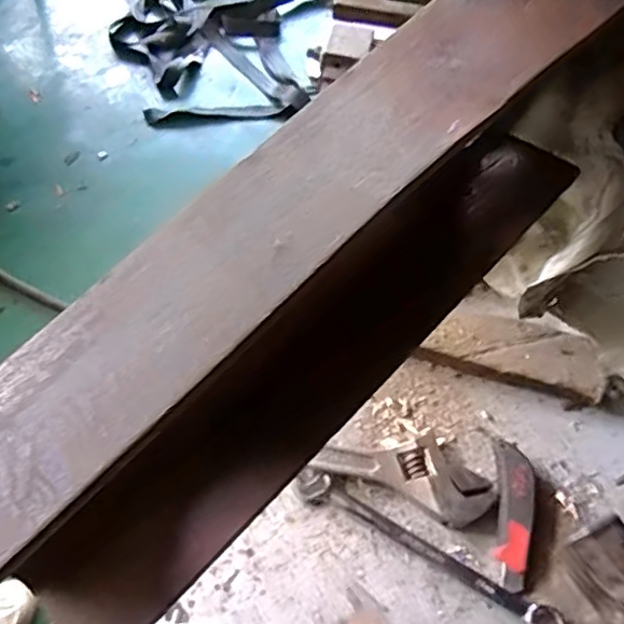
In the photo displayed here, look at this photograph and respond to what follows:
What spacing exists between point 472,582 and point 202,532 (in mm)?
505

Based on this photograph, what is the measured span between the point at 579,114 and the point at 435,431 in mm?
475

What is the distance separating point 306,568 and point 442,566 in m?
0.136

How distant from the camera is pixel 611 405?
774mm

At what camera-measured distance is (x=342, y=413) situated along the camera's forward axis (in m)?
0.255

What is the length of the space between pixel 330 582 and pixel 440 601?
4.23 inches

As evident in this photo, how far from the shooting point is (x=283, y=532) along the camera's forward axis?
670 millimetres

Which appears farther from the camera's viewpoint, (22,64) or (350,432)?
(22,64)

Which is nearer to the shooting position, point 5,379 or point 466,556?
point 5,379

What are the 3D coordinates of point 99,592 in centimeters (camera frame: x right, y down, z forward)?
(-7.4, 9.7, 22.3)

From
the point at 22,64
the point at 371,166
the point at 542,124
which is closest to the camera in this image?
the point at 371,166

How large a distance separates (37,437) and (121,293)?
0.043 meters

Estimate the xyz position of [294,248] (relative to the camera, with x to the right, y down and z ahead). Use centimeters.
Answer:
(-0.5, -1.7, 17.4)

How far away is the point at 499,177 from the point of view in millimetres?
302

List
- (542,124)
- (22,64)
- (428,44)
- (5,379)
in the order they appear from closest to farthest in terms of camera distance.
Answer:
(5,379) → (428,44) → (542,124) → (22,64)

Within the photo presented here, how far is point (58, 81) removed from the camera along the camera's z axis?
6.002 feet

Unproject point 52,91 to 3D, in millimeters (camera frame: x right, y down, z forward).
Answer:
(-736, -626, 1826)

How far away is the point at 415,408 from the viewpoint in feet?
2.471

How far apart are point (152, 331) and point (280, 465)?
0.315 ft

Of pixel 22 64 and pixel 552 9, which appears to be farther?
pixel 22 64

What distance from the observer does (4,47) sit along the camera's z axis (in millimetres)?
1899

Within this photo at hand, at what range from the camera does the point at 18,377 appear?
0.165 m

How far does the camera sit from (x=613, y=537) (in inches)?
14.38
